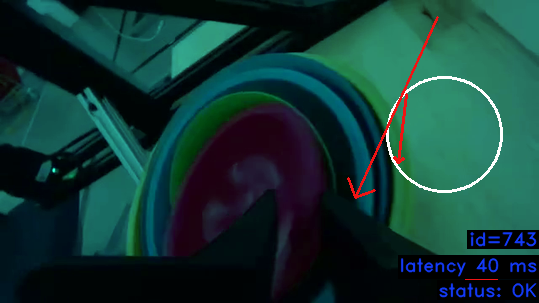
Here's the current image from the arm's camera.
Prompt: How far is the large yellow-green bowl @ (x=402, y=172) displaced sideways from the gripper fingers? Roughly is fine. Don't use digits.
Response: Two inches right

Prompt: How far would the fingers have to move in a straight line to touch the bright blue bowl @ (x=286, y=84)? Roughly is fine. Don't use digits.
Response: Three inches

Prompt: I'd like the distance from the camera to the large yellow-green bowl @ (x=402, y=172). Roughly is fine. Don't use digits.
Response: Five inches

